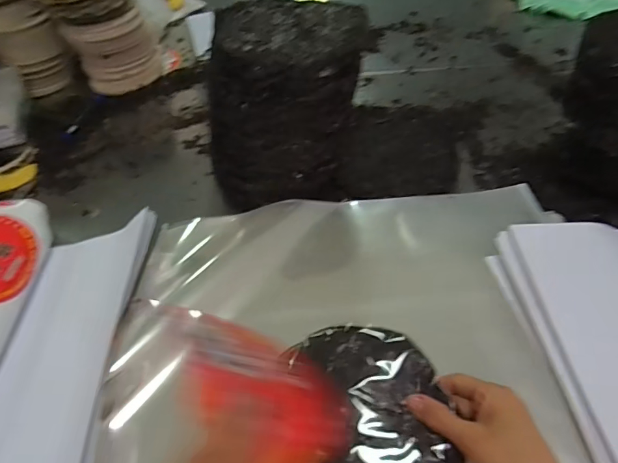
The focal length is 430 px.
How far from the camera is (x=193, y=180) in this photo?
0.687m

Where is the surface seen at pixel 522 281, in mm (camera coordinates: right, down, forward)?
(243, 56, 501)

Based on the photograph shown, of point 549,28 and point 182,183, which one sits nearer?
point 182,183

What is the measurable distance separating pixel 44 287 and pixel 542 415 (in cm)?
59.8

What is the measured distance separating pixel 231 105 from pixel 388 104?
39.1cm

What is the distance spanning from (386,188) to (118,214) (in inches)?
16.33

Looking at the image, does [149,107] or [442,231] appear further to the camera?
[149,107]

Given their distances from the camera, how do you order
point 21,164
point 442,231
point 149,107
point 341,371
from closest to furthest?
point 341,371 → point 442,231 → point 21,164 → point 149,107

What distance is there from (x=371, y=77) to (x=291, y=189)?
0.404 meters

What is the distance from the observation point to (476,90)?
824 millimetres

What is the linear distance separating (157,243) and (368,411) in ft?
1.202

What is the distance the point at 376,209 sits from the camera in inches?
23.52

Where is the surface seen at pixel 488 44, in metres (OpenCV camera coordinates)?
(0.390, -0.407, 0.926)

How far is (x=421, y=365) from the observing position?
1.263ft

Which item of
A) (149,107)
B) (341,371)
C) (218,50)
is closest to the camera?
(341,371)

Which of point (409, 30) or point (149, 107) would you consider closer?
point (149, 107)

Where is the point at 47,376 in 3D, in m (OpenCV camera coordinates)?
(-0.293, 0.162, 0.474)

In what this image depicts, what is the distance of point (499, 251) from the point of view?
1.753ft

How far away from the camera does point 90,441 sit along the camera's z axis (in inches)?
14.81

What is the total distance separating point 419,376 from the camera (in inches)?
14.99

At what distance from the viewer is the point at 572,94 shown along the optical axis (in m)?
0.566

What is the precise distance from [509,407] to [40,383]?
473 mm

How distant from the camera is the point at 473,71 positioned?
86.6 centimetres
